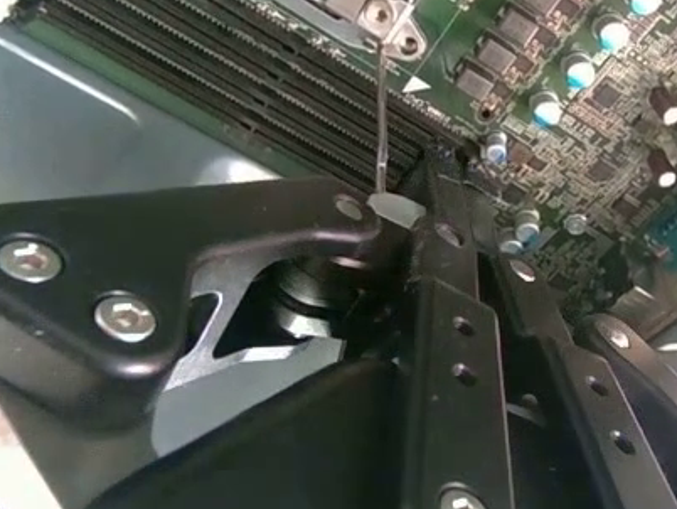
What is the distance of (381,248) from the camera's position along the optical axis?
0.374ft

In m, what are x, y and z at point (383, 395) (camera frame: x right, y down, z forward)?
(0.006, 0.017, 0.083)

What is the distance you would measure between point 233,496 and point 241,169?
0.562 ft

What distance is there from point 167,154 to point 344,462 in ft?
0.524

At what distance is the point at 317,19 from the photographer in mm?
193

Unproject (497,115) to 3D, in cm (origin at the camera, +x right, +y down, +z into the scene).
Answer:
(5.0, -4.3, 20.4)

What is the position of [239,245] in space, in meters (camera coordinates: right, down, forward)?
(-0.013, -0.001, 0.091)

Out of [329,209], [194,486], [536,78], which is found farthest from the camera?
[536,78]

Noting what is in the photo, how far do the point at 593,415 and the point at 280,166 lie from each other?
0.162 metres

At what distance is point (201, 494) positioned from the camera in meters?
0.062

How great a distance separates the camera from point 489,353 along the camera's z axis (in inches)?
3.46

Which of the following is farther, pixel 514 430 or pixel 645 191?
pixel 645 191

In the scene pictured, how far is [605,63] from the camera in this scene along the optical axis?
0.617 feet

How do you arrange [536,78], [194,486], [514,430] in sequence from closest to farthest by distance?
[194,486], [514,430], [536,78]

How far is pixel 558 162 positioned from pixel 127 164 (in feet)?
0.445

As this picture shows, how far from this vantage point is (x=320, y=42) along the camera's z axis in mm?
198

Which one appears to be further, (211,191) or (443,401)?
(211,191)

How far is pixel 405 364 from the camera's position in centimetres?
8.5

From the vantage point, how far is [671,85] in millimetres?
188

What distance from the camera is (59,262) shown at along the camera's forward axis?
0.074 meters

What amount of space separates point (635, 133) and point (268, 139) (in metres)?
0.117

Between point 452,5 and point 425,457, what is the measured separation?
15.1cm

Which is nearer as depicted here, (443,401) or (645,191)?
(443,401)
